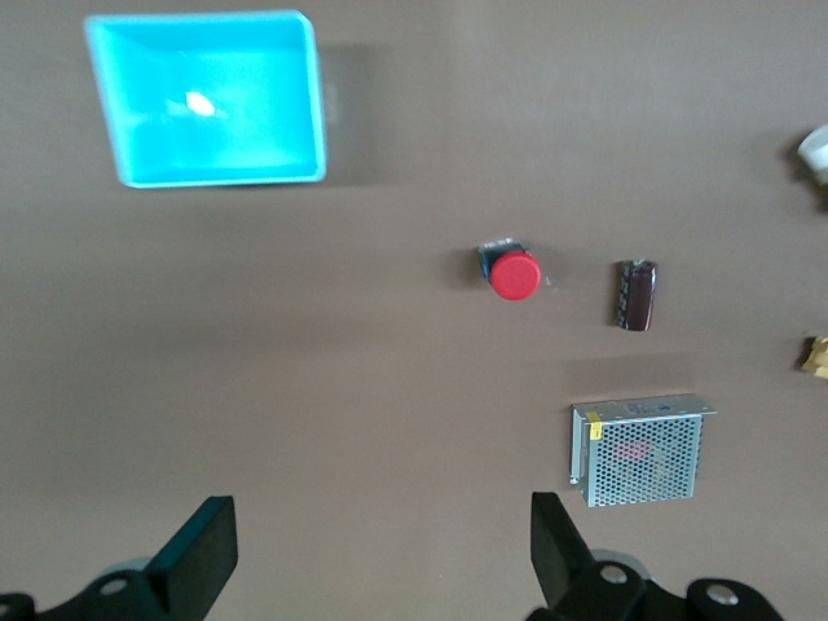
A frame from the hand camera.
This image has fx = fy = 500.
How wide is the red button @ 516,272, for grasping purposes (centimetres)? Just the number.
4.0

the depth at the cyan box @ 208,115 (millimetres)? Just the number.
411

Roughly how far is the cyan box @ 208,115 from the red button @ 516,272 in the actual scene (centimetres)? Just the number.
28.2

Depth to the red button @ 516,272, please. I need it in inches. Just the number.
15.1

